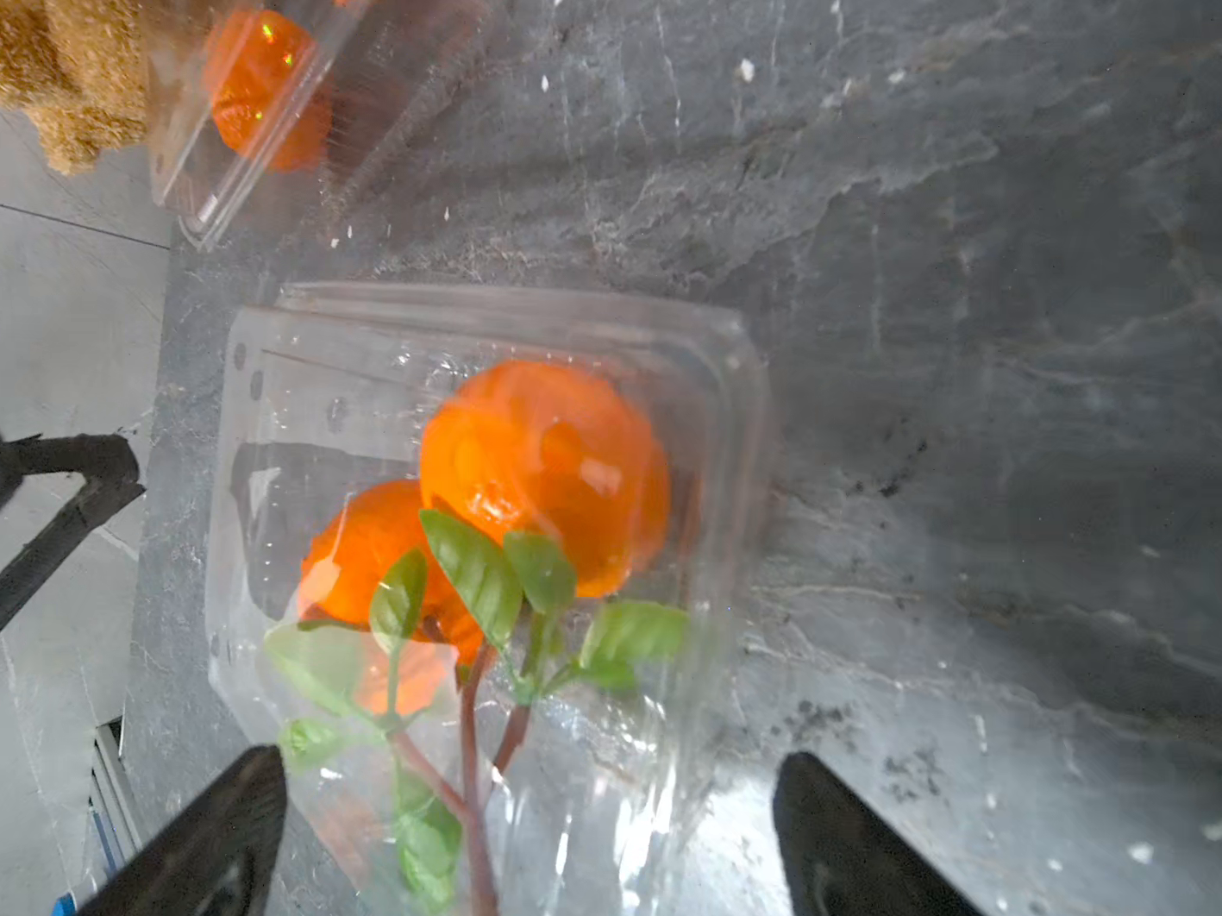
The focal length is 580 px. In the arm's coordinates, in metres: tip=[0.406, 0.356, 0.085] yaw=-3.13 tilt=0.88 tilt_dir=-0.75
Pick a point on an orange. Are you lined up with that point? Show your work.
Orange: pixel (241, 84)
Going straight down, the gripper lands at: (721, 684)
Gap right in the picture: about -0.160 m
Gap up in the picture: about 0.193 m
Picture right, in the arm's axes = (cos(yaw), sin(yaw)) = (cos(-3.13), sin(-3.13)) = (-1.000, -0.012)
Picture up, in the arm's axes = (-sin(yaw), cos(yaw)) = (0.012, -1.000)
Move = gap right * picture right + gap up * picture up = -0.160 * (-1.000, -0.012) + 0.193 * (0.012, -1.000) = (0.162, -0.191) m
Goal = tip + move = (0.406, 0.356) + (0.162, -0.191) = (0.568, 0.165) m
Length of the move = sqrt(0.162^2 + (-0.191)^2) = 0.250 m
Lined up (within 0.02 m)? 0.250 >= 0.02, so no
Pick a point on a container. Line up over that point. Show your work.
Container: pixel (304, 436)
Going straight down, the gripper lands at: (721, 684)
Gap right in the picture: about -0.215 m
Gap up in the picture: about 0.074 m
Picture right, in the arm's axes = (cos(yaw), sin(yaw)) = (cos(-3.13), sin(-3.13)) = (-1.000, -0.012)
Picture up, in the arm's axes = (-sin(yaw), cos(yaw)) = (0.012, -1.000)
Move = gap right * picture right + gap up * picture up = -0.215 * (-1.000, -0.012) + 0.074 * (0.012, -1.000) = (0.216, -0.071) m
Goal = tip + move = (0.406, 0.356) + (0.216, -0.071) = (0.622, 0.285) m
Length of the move = sqrt(0.216^2 + (-0.071)^2) = 0.227 m
Lined up before moving (within 0.02 m)? 0.227 >= 0.02, so no
